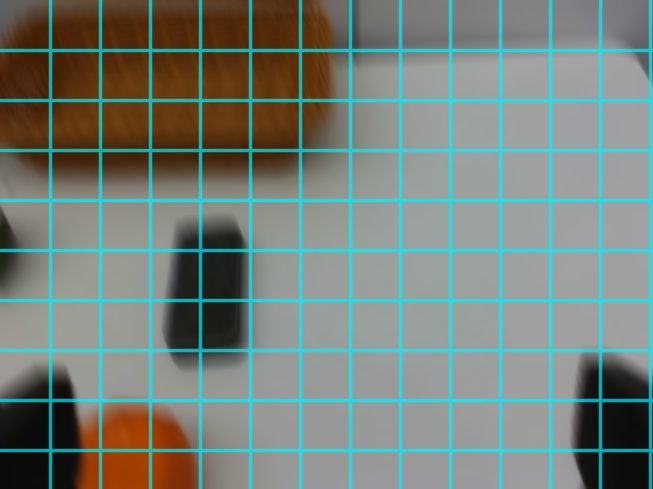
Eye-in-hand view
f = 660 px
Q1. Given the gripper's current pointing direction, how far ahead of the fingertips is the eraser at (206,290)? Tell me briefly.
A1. 0.303 metres or so.

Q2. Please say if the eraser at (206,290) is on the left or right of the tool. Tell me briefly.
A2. I'm going with left.

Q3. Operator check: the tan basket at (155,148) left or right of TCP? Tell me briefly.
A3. Should be left.

